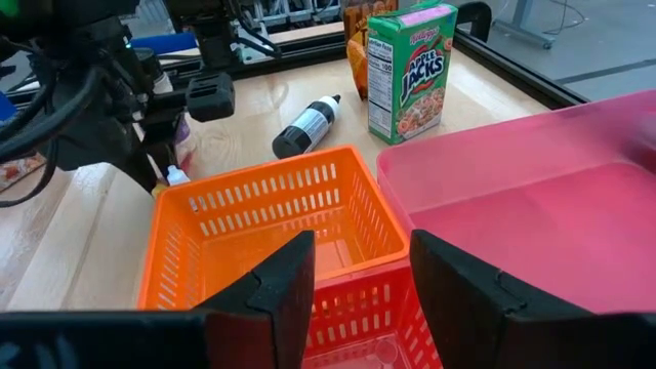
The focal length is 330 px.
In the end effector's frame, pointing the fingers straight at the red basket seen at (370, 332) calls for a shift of 1.3 cm right and 9.8 cm down.
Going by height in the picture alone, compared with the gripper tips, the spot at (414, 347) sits lower.
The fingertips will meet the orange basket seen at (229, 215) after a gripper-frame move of 9.3 cm left, 6.1 cm down and 14.7 cm forward.
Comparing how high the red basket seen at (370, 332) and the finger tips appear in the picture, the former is lower.
